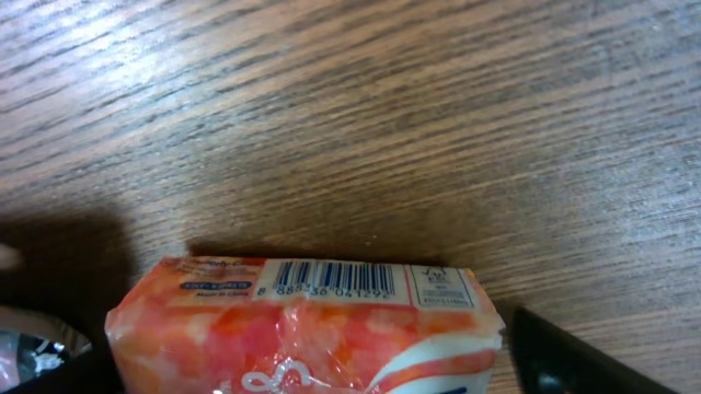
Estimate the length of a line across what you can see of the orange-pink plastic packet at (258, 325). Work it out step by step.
Actual size ≈ 7.4 cm
Endpoints: (105, 325), (503, 325)
Size in the image = 503 - 105 = 398 px
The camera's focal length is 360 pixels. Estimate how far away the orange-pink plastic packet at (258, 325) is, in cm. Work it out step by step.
Distance from the camera = focal length * actual size / size in the image = 360 * 7.4 / 398 = 6.7 cm
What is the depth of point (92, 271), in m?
0.096
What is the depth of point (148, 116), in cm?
7.7
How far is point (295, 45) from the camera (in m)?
0.070
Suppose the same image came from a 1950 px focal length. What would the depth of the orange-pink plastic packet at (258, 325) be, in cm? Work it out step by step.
Distance from the camera = focal length * actual size / size in the image = 1950 * 7.4 / 398 = 36.3 cm
